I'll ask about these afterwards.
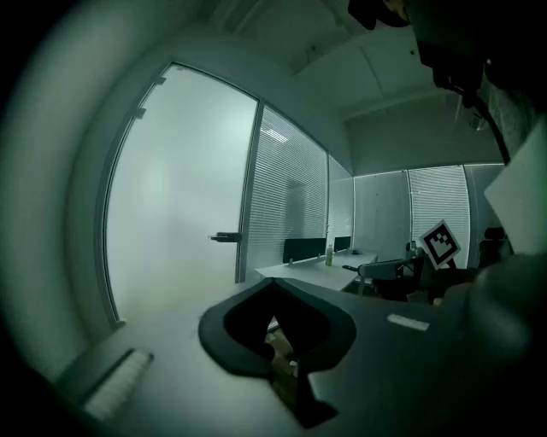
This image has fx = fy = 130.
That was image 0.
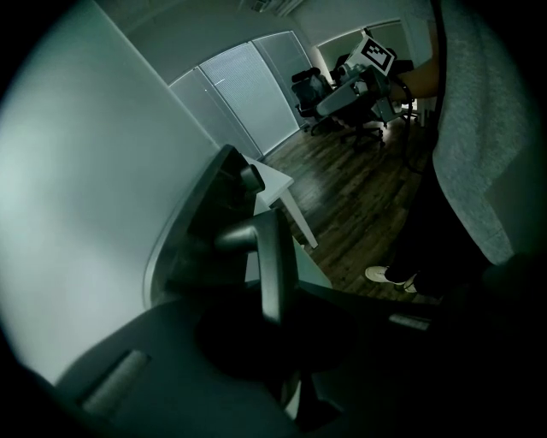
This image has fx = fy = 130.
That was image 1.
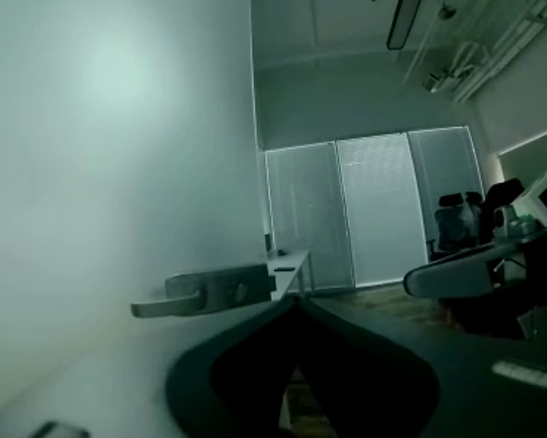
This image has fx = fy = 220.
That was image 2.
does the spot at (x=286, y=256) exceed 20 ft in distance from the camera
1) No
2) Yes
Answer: 1
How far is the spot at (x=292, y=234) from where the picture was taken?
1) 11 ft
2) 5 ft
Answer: 1
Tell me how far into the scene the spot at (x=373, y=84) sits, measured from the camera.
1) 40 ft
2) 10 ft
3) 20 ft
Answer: 2
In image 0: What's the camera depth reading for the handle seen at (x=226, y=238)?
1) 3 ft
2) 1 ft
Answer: 1
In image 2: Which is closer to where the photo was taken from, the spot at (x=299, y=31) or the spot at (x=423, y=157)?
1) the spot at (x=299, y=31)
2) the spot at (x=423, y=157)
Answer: 1
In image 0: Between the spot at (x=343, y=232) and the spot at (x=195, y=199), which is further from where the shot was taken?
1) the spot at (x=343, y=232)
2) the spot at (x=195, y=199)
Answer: 1
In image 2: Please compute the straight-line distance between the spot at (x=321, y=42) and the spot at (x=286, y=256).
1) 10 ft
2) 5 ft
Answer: 1
